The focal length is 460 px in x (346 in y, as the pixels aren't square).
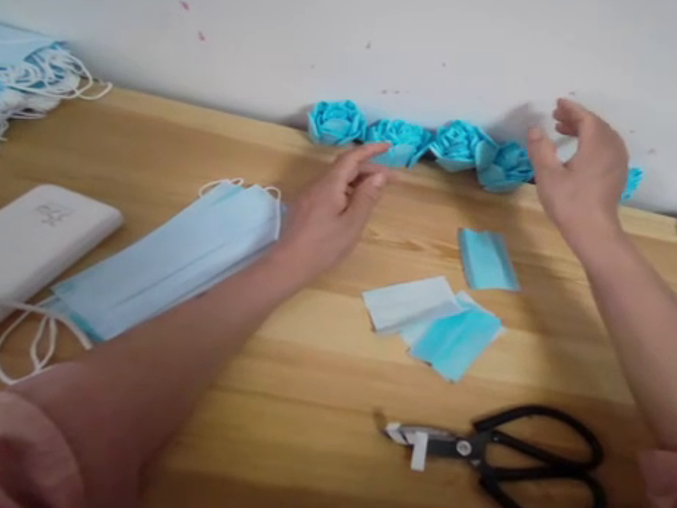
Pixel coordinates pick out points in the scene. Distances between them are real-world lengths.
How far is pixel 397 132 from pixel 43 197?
0.968ft

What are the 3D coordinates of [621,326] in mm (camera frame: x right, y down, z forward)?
(195, 66, 316)

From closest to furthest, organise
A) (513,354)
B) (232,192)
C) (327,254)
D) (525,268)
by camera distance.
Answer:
1. (327,254)
2. (513,354)
3. (232,192)
4. (525,268)

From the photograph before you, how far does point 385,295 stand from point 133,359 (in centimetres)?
18.1

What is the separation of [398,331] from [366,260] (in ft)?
0.26

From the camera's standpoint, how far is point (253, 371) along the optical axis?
35.1 centimetres

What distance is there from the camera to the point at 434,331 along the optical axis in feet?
1.23

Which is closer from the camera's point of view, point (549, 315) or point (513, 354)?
point (513, 354)

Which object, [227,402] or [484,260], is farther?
[484,260]

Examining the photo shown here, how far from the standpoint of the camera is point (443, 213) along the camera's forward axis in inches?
17.25

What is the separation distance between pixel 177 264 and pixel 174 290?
0.03 metres

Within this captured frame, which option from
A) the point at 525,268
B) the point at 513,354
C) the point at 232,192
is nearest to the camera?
the point at 513,354

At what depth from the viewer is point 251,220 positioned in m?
0.39

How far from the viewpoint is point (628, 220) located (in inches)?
18.40

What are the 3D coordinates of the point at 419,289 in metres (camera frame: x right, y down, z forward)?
(0.068, 0.037, 0.394)

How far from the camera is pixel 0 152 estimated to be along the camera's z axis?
0.40 meters

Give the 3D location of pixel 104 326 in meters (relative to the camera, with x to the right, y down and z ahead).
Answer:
(-0.152, 0.058, 0.345)

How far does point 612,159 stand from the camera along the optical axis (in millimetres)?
309

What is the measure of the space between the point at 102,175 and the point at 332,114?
0.21 m

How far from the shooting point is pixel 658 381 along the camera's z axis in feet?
0.99

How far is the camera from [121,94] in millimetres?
452

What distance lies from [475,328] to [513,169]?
0.661ft

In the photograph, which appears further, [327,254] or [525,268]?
[525,268]
